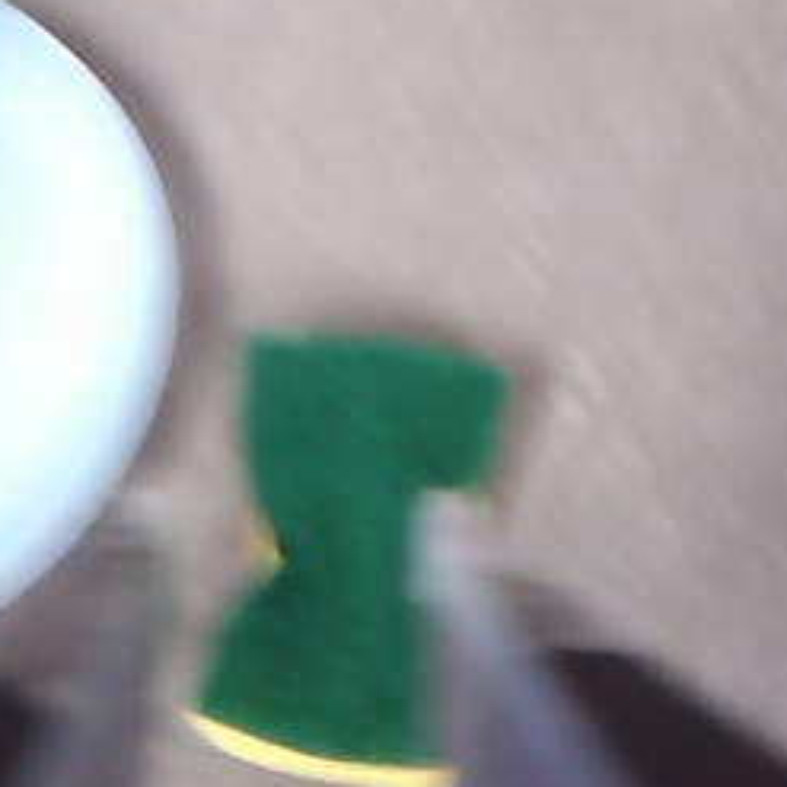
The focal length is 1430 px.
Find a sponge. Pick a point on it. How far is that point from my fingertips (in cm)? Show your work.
Where the fingertips would meet: at (298, 537), depth ≈ 13.4 cm
Sponge: at (361, 425), depth ≈ 34.2 cm
Forward = object depth − fingertip depth = 34.2 − 13.4 = 20.8 cm
Right of the fingertips ≈ 1.5 cm
Down from the fingertips ≈ 1.4 cm
Total distance = √(forward² + right² + down²) = √(20.8² + 1.5² + 1.4²) = 20.9 cm
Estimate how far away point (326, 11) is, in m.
0.424
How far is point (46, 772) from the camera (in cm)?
8.8
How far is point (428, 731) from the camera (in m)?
0.320
